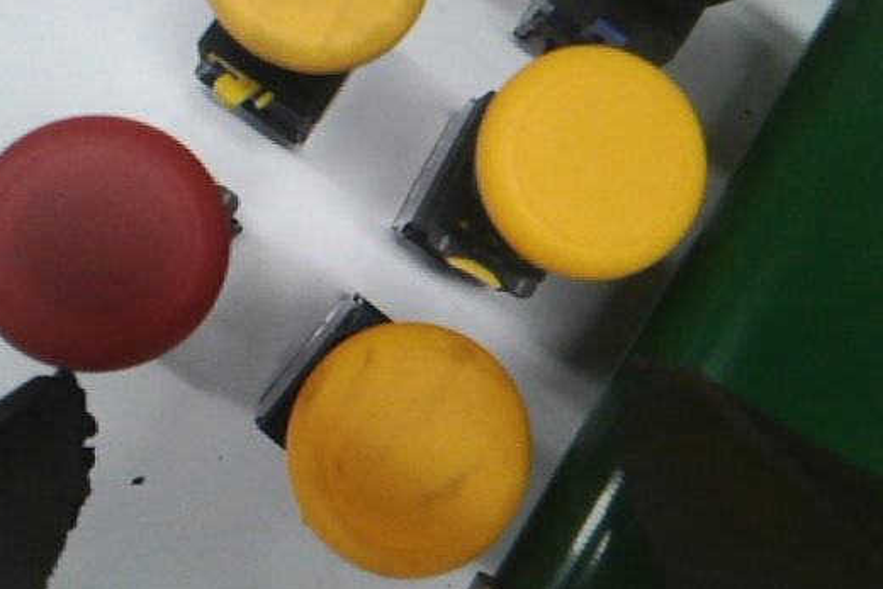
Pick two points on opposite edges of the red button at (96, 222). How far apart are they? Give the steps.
Actual span ~ 3.7 cm
Endpoints: (96, 117), (96, 369)
Span in the image = 369 - 117 = 252 px
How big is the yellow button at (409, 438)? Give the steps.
Actual span ~ 3.8 cm
Endpoints: (409, 323), (409, 576)
Span in the image = 576 - 323 = 253 px
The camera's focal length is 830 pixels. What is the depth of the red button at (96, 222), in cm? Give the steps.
Distance from the camera = focal length * actual span / span in the image = 830 * 3.7 / 252 = 12.2 cm
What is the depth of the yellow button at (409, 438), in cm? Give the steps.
Distance from the camera = focal length * actual span / span in the image = 830 * 3.8 / 253 = 12.5 cm
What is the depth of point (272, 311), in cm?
20.0
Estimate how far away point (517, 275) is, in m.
0.168
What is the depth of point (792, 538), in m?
0.077
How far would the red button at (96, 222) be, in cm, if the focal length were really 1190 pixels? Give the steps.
Distance from the camera = focal length * actual span / span in the image = 1190 * 3.7 / 252 = 17.5 cm
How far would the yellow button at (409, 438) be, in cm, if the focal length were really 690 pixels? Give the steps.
Distance from the camera = focal length * actual span / span in the image = 690 * 3.8 / 253 = 10.4 cm
